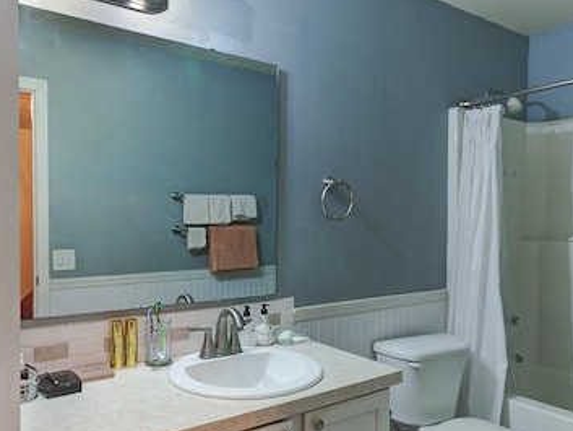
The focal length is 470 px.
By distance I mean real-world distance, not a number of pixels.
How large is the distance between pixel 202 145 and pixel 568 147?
226cm

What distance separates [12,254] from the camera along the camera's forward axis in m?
0.57

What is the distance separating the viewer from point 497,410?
2237 mm

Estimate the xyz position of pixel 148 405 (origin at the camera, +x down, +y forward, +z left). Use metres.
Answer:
(0.49, 1.16, 0.36)

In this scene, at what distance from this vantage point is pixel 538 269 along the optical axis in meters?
2.84

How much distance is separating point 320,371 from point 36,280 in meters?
0.89

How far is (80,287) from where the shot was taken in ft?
4.66

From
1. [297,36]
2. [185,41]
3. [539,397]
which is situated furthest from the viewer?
[539,397]

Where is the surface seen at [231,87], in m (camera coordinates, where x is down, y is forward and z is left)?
(-0.47, 1.79, 0.21)

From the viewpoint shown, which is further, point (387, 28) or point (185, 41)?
point (387, 28)

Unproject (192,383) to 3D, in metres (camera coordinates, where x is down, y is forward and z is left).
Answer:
(0.48, 1.28, 0.27)

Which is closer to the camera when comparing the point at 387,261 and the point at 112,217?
the point at 112,217

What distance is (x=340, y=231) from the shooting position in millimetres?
2093

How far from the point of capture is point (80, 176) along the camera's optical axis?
4.72ft

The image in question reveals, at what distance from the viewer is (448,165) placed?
2.55 meters

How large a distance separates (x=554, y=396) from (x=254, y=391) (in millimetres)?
2272

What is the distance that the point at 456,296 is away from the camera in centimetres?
246

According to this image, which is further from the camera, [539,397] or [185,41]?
[539,397]

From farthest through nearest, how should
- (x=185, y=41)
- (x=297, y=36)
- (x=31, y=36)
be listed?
(x=297, y=36) > (x=185, y=41) > (x=31, y=36)

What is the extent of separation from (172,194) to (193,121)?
275 millimetres

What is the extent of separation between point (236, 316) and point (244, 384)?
0.23 m

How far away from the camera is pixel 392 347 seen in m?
2.08

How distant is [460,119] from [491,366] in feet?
4.15
